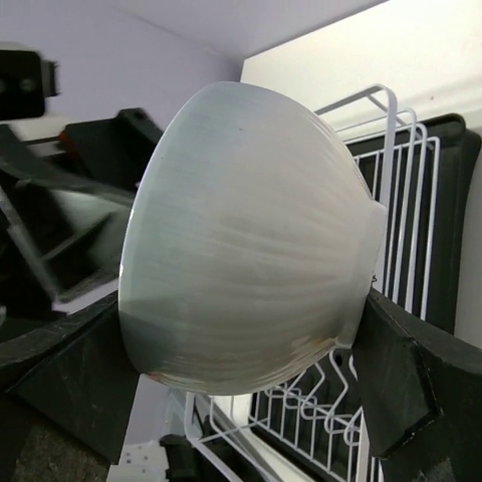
Find the true width of the bowl at 245,241. Answer in mm. Answer in a sentence. It measures about 73 millimetres.
I'd like the distance from the camera to the rack at 406,201. Answer in mm. Answer in a sentence. I'd estimate 400 millimetres.
how far away is the bowl at 245,241 from the camera in this shot
Answer in mm. Answer in a sentence. It's 103 millimetres away.
